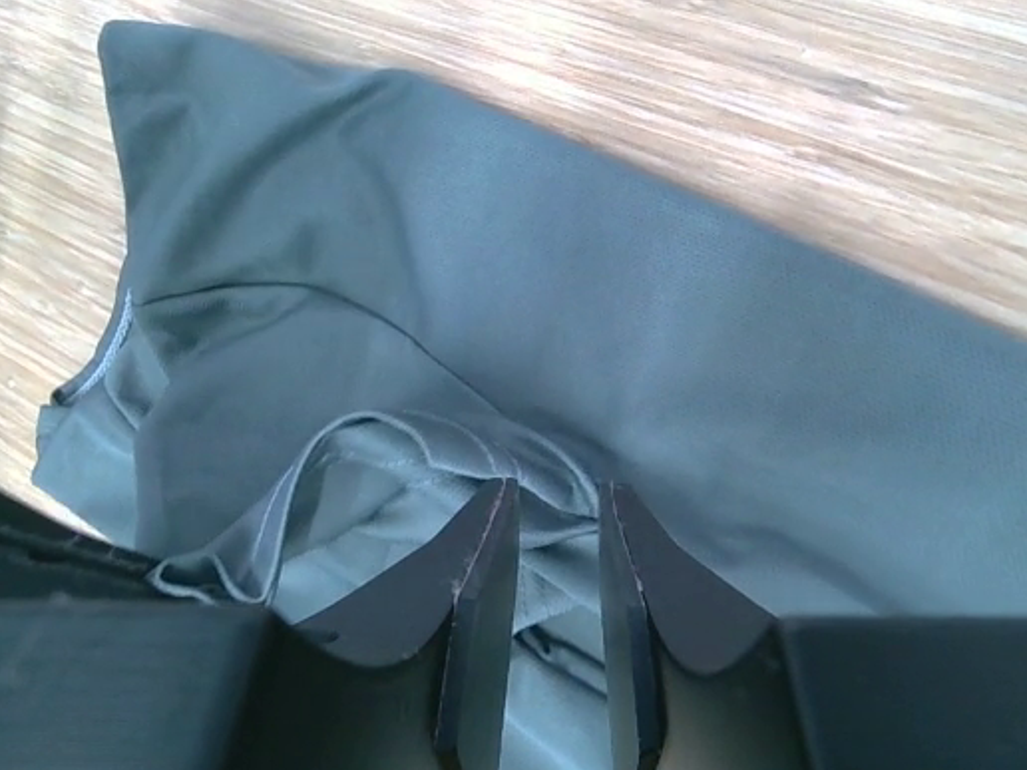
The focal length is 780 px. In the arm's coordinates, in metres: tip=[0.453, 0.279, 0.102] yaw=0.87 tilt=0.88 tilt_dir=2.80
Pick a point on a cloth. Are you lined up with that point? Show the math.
Cloth: at (399, 297)
Spot straight below the gripper: (671, 450)
Offset right in the image ≈ -0.091 m
Offset up in the image ≈ 0.046 m
Image right, in the arm's axes = (cos(yaw), sin(yaw)) = (cos(0.87), sin(0.87)) = (0.645, 0.764)
Image up, in the arm's axes = (-sin(yaw), cos(yaw)) = (-0.764, 0.645)
Move = offset right × image right + offset up × image up = -0.091 × (0.645, 0.764) + 0.046 × (-0.764, 0.645) = (-0.094, -0.040) m
Target = tip + move = (0.453, 0.279) + (-0.094, -0.040) = (0.359, 0.239) m
Length of the move = √((-0.094)² + (-0.040)²) = 0.102 m
Lined up (within 0.02 m)? 0.102 ≥ 0.02, so no
